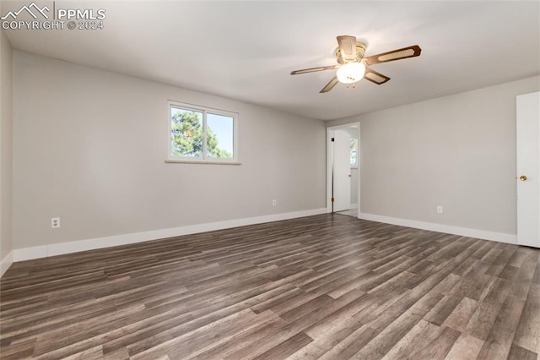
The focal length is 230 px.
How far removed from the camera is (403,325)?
153 centimetres

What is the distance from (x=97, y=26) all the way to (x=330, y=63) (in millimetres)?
2538

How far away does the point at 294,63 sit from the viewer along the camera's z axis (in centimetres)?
289

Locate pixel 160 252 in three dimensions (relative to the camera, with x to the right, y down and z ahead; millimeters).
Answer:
(-1429, 943, 2971)

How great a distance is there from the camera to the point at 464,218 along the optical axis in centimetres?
388

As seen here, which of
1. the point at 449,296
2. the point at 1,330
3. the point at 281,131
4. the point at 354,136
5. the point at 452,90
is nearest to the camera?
the point at 1,330

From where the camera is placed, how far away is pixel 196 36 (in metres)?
2.36

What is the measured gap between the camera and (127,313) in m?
1.66

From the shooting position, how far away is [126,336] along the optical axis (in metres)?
1.42

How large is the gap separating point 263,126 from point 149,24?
9.50 feet

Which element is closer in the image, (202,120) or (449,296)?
(449,296)

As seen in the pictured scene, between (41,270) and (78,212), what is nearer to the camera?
(41,270)

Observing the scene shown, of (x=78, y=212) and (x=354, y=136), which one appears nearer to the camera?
(x=78, y=212)

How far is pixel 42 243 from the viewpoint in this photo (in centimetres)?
277

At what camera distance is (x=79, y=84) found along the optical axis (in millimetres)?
2992

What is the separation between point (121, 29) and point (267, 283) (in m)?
2.84

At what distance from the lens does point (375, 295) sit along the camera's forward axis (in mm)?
1912

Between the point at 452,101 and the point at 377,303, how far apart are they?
4.00m

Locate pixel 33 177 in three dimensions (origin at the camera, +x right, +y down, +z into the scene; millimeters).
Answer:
(-2841, -35, 2727)

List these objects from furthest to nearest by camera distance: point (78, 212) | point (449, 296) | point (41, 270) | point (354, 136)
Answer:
point (354, 136)
point (78, 212)
point (41, 270)
point (449, 296)

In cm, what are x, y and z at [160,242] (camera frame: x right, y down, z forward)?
(-164, 93, 341)

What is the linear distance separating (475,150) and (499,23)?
2.32m

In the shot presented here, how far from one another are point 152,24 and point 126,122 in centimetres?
163
